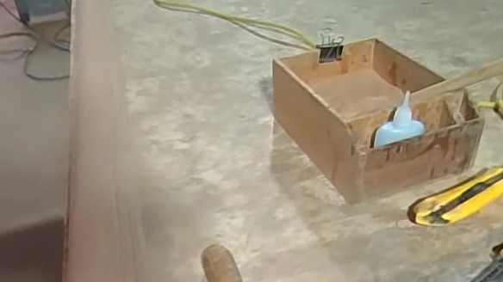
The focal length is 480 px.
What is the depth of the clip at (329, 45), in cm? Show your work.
Endpoints: (328, 27), (328, 62)
Actual span ≈ 4.5 cm
Span in the image = 62 - 27 = 35 px
Depth = focal length * actual span / span in the image = 480 * 4.5 / 35 = 61.7 cm
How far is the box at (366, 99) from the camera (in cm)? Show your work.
Endpoints: (274, 117), (484, 119)
Actual span ≈ 24.4 cm
Span in the image = sqrt((484 - 274)^2 + (119 - 117)^2) = 210 px
Depth = focal length * actual span / span in the image = 480 * 24.4 / 210 = 55.8 cm
